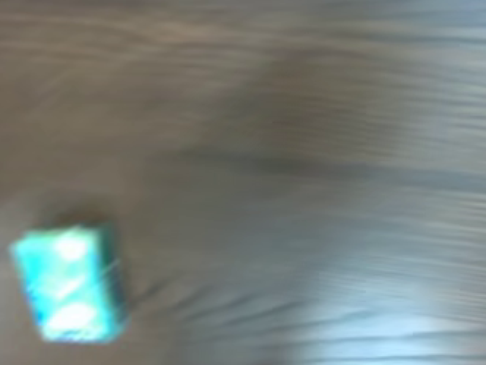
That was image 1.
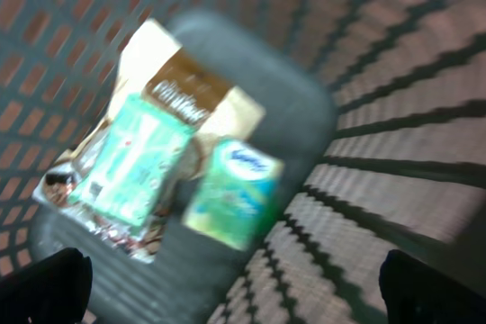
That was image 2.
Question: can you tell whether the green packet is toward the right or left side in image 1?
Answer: left

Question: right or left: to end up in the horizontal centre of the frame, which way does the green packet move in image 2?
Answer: right

